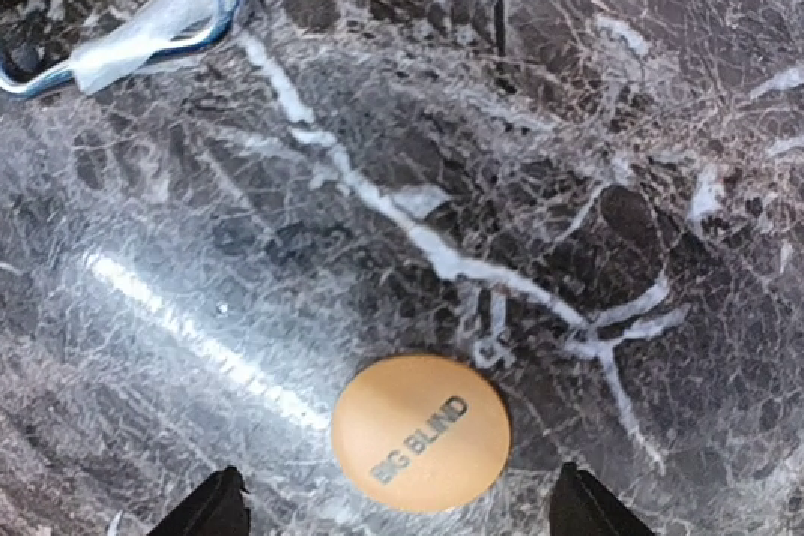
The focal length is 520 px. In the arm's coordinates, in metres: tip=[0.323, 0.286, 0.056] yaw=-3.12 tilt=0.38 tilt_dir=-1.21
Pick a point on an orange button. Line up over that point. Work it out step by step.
Orange button: at (420, 425)
Spot straight below the gripper: (419, 422)
Error right in the image ≈ 0.000 m
Error up in the image ≈ -0.001 m
Image right, in the arm's axes = (cos(yaw), sin(yaw)) = (cos(-3.12), sin(-3.12)) = (-1.000, -0.022)
Image up, in the arm's axes = (-sin(yaw), cos(yaw)) = (0.022, -1.000)
Move = error right × image right + error up × image up = 0.000 × (-1.000, -0.022) + (-0.001) × (0.022, -1.000) = (0.000, 0.001) m
New position = tip + move = (0.323, 0.286) + (0.000, 0.001) = (0.323, 0.287) m
Distance to move = √(0.000² + 0.001²) = 0.001 m
Lined up to begin with (within 0.02 m)? 0.001 < 0.02, so yes
